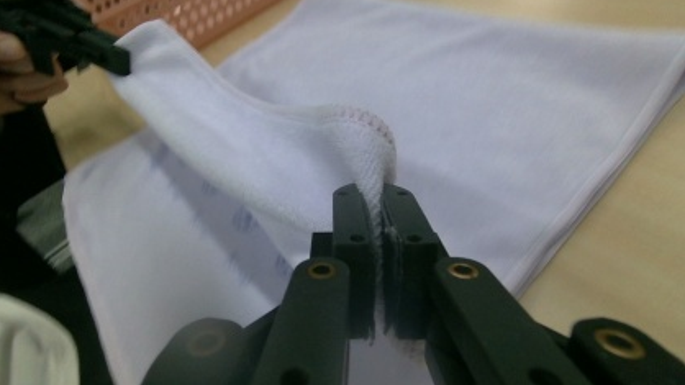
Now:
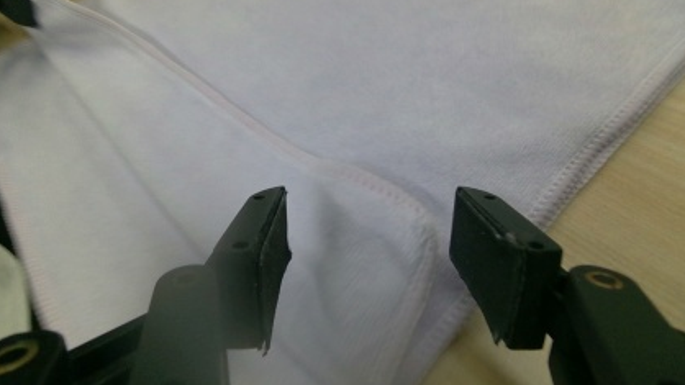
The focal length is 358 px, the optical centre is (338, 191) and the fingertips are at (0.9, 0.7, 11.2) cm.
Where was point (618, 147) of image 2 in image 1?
[561, 246]
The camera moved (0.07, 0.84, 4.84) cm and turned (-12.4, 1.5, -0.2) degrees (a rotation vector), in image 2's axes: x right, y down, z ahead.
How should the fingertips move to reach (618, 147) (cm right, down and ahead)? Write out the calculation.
Match in image 1: (561, 246)
Lens distortion: small
With the camera's turn undone = (561, 246) rotated by (12.4, -1.5, 0.2) degrees = (546, 169)
Shift in x = 546 - 618 = -72 px
Pixels from centre = 546 - 338 = 208 px
Depth = (focal length * move right - pixels from centre * move ahead) / shift = (358 * 0.07 - 208 * 4.84) / (-72) = (25.06 - 1006.72) / (-72) = -981.66 / (-72) = 13.6 cm
Right of the camera ≈ 10.8 cm
Down from the camera ≈ -1.7 cm
Offset = (right, down, depth) - fingertips = (10.8, -1.7, 13.6) - (0.9, 0.7, 11.2) = (9.9, -2.4, 2.4) cm
Between the fingers? no
